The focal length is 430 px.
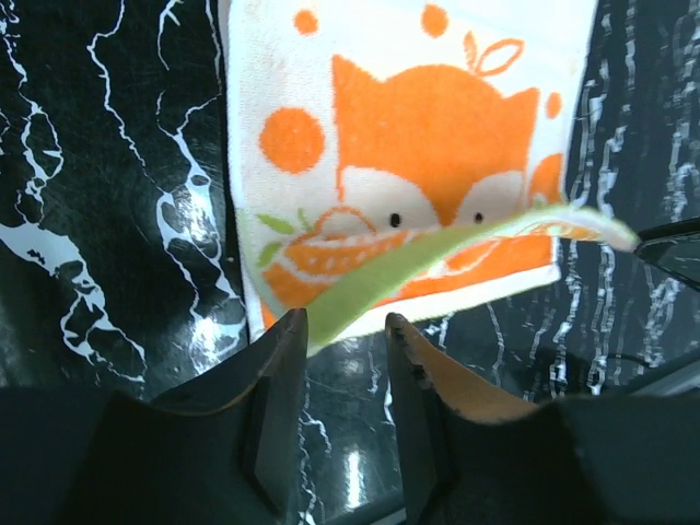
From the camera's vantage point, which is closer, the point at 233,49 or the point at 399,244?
the point at 233,49

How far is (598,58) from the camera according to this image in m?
0.320

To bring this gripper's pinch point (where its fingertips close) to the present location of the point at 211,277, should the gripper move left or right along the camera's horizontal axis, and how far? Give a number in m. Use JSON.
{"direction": "left", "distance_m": 0.062}

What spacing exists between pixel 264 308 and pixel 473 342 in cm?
15.8

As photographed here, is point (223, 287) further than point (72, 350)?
Yes

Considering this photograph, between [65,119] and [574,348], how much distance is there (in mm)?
387

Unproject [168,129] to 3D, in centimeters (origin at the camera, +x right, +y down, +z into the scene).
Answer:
(-7.5, -5.6, 17.4)

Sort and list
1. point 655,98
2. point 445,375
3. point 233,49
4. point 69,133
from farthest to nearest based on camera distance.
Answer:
point 655,98
point 233,49
point 69,133
point 445,375

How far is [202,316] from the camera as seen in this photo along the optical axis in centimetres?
19.4

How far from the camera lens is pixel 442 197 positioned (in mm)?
250

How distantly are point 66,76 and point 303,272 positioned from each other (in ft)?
0.402

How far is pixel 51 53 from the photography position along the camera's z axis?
0.151 metres

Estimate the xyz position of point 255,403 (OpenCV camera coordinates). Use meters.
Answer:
(-0.018, 0.025, 0.078)

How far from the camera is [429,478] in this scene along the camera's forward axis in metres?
0.073

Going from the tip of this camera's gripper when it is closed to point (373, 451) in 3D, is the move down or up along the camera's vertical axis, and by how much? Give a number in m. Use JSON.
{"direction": "down", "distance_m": 0.095}

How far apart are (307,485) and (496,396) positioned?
20.0 cm

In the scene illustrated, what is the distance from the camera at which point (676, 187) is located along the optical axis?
0.420 metres

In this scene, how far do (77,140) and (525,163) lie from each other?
253mm

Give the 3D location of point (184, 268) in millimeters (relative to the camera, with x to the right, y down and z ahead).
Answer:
(-73, 1, 186)

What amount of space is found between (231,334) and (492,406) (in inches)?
6.16

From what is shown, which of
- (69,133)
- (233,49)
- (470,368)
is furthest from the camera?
(470,368)

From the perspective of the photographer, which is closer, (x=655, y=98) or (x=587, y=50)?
(x=587, y=50)

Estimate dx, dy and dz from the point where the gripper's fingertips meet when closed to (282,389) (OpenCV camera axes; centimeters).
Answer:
(-1.5, 1.1, -4.5)

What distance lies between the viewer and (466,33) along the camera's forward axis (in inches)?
9.41

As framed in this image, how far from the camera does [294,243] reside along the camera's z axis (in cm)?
20.7

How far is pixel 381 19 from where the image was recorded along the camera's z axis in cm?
20.9

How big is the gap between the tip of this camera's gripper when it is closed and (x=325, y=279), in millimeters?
70
